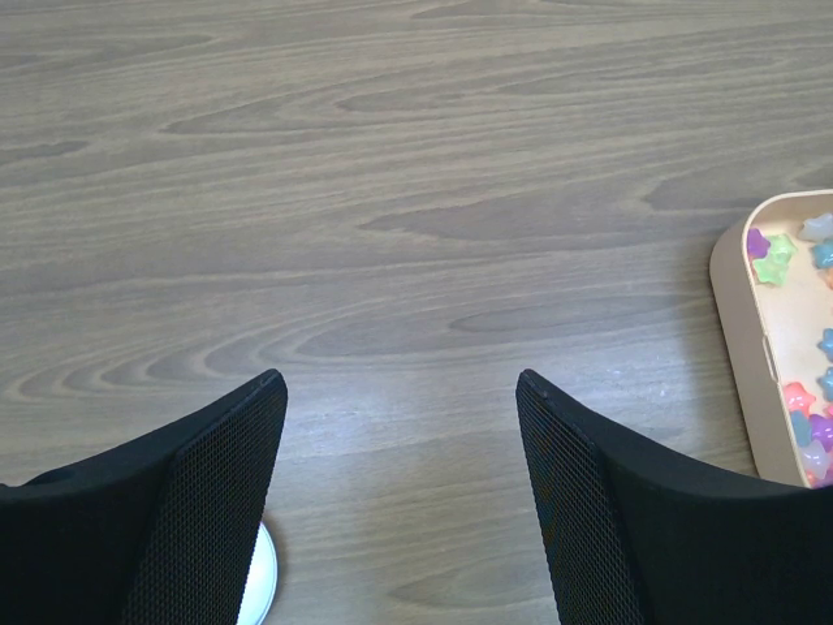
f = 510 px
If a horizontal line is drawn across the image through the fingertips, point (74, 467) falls below it.
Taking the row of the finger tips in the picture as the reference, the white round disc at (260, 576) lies below it.
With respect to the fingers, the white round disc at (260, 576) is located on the left.
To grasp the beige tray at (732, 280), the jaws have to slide right.
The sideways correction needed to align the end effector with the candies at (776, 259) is 232 millimeters right.
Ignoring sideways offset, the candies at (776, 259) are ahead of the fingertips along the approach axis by 152 millimeters.
